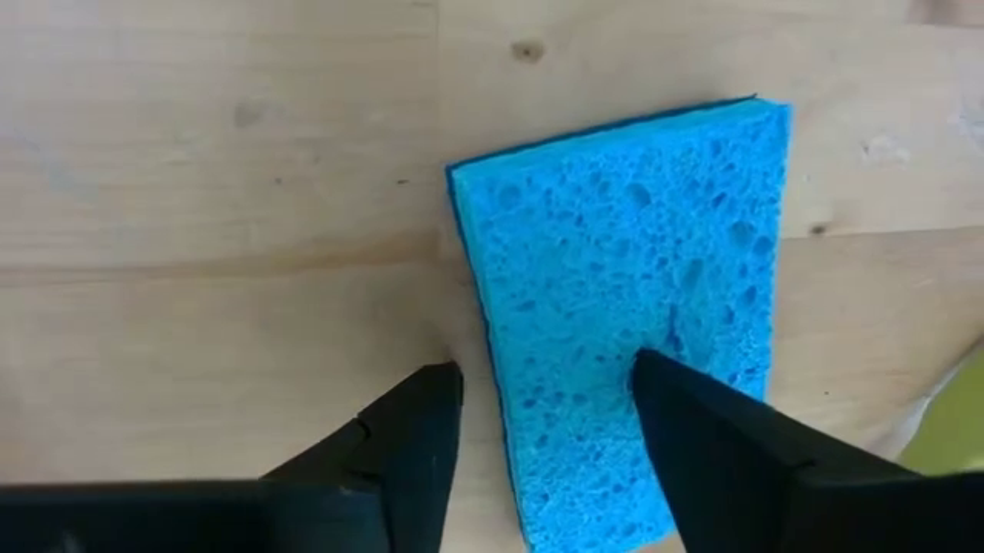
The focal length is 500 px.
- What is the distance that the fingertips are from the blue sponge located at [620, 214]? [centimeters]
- 4.0 cm
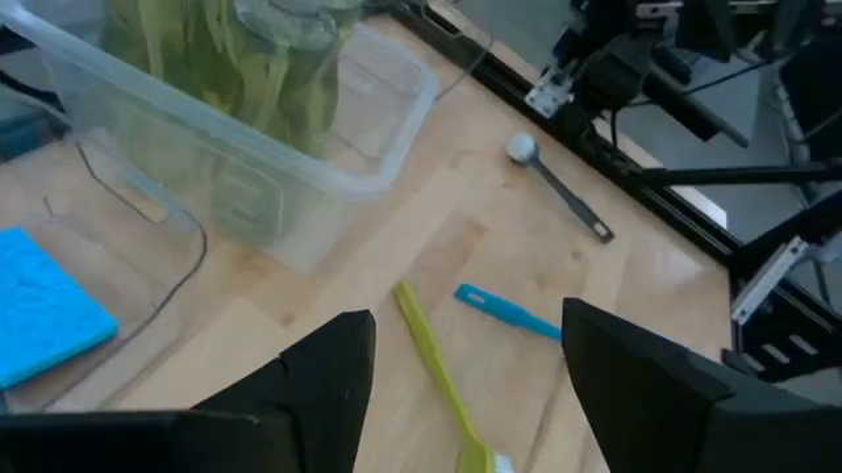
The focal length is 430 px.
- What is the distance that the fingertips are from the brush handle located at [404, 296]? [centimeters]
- 29.4 cm
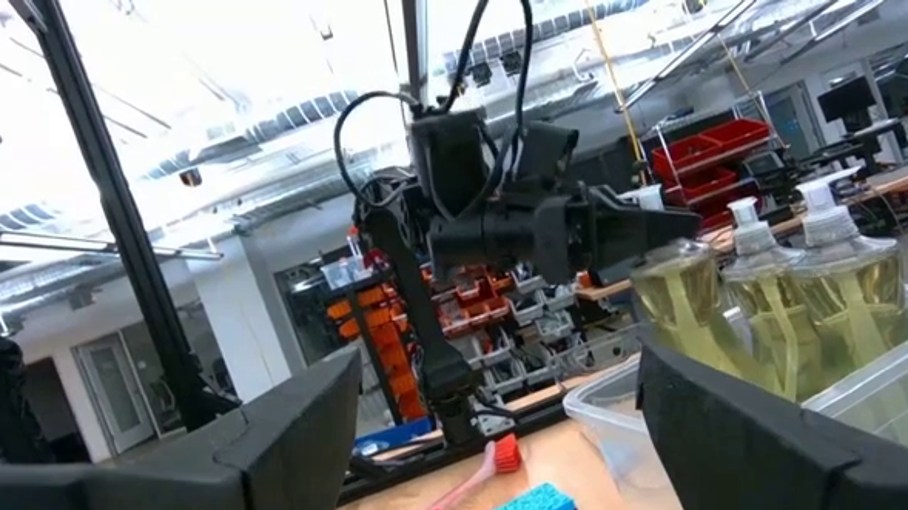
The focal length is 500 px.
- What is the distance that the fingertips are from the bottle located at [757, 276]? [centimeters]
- 36.5 cm
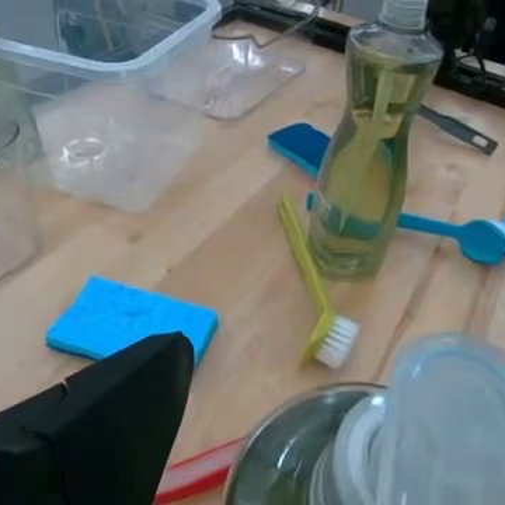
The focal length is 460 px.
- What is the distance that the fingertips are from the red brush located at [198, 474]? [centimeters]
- 19.2 cm
